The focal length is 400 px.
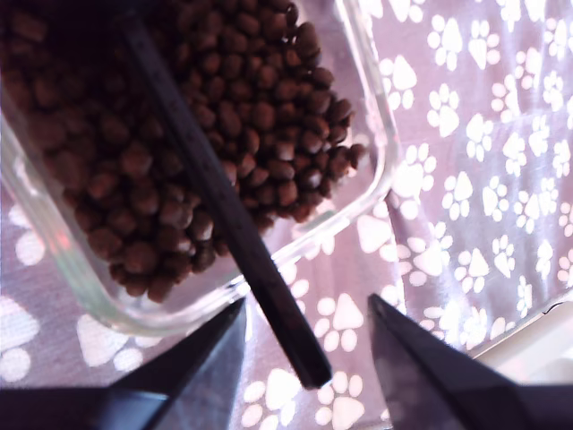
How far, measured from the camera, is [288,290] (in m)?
0.115

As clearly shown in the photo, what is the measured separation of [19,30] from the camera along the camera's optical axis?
0.113 meters

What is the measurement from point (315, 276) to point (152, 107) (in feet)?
0.415

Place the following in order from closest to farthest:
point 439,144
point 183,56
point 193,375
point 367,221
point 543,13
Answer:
point 193,375 < point 183,56 < point 367,221 < point 439,144 < point 543,13

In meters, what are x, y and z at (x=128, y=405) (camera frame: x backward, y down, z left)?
(-0.063, 0.028, 0.025)

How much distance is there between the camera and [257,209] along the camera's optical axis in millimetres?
141

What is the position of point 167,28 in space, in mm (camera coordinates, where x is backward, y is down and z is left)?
(-135, -64, 41)

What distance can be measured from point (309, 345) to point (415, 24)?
0.214 m

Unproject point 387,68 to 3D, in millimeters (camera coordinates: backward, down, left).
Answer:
(-235, -88, -55)

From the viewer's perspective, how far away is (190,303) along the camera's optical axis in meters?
0.116

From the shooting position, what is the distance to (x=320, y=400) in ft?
0.714

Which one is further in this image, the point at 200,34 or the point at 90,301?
the point at 200,34

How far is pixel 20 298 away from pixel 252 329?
0.311 feet

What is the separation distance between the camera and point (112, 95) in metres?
0.125

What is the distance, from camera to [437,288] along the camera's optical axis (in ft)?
0.817

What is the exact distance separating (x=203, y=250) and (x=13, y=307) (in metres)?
0.074

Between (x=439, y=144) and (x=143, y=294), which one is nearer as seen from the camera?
(x=143, y=294)

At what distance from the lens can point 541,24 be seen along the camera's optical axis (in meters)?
0.321

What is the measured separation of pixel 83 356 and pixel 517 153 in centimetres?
31.3

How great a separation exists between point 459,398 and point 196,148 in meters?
0.087

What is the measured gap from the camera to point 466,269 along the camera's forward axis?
283 mm

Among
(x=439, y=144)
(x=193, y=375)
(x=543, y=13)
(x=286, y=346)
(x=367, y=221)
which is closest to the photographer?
(x=193, y=375)
